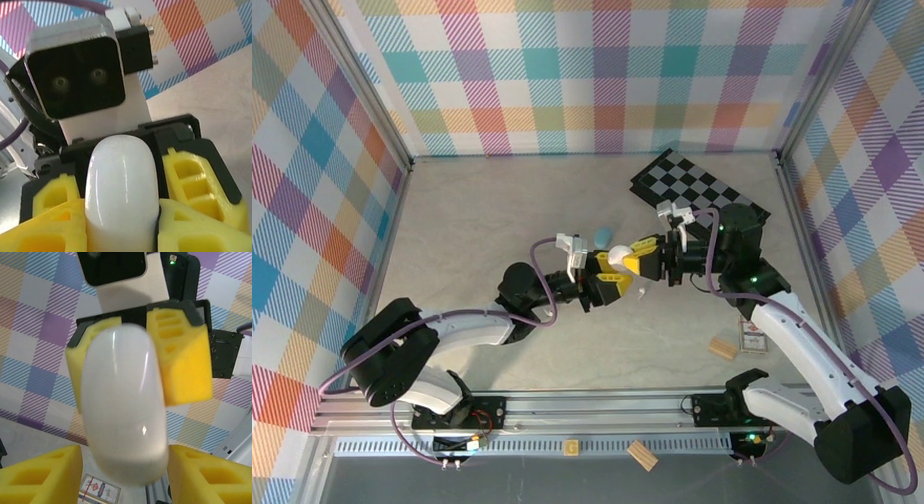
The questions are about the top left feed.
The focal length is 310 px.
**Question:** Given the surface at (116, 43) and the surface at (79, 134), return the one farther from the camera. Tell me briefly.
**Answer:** The surface at (79, 134), it's more distant.

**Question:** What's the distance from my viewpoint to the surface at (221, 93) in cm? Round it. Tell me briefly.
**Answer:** It's 65 cm away.

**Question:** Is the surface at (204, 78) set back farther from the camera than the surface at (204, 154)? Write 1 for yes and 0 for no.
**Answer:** 1

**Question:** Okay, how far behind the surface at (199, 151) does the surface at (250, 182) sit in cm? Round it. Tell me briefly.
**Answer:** The surface at (250, 182) is 32 cm farther back.

